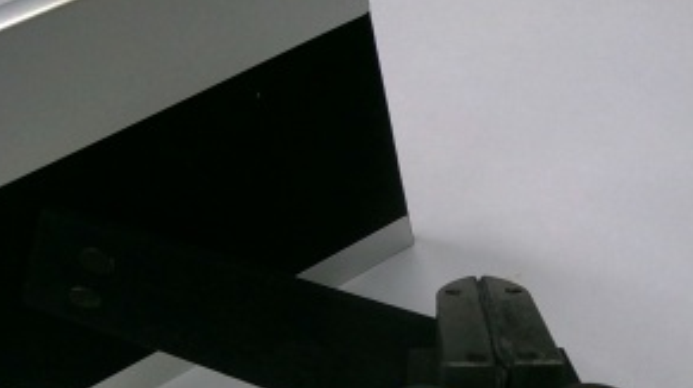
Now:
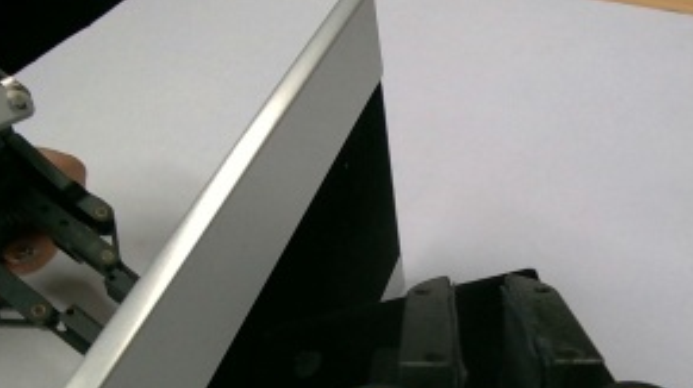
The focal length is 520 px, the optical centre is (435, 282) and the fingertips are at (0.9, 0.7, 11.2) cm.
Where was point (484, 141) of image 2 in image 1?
[494, 108]
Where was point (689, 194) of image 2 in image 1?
out of view
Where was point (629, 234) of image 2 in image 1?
[652, 222]
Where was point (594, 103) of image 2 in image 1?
[618, 73]
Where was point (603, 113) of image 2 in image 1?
[629, 84]
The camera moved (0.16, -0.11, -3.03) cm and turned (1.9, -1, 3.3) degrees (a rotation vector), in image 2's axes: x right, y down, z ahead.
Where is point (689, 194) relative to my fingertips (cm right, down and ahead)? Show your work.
Same point in image 1: out of view, so can't triangulate
Depth ~ 27.2 cm
Right of the camera = (x - centre x) * depth / focal length = (689 - 435) * 27.2 / 520 = 13.3 cm
Down from the camera = (y - centre y) * depth / focal length = (194 - 282) * 27.2 / 520 = -4.6 cm
Offset = (right, down, depth) - fingertips = (13.3, -4.6, 27.2) - (0.9, 0.7, 11.2) = (12.4, -5.3, 16.0) cm
Would the fingertips close on that exact spot? no
